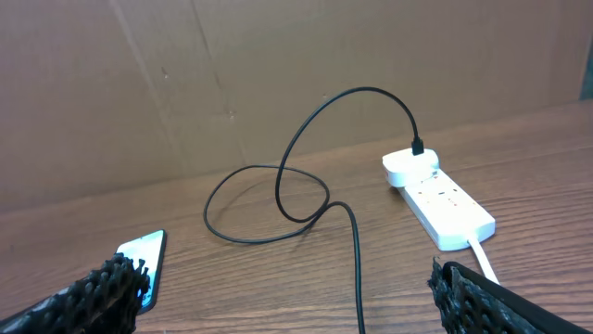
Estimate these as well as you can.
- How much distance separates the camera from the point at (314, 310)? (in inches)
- about 11.6 in
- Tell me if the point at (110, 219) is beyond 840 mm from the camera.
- no
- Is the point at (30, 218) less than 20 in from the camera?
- no
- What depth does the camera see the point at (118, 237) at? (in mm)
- about 512 mm
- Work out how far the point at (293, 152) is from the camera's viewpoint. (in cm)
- about 64.3 cm
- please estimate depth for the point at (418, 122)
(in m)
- about 0.601 m
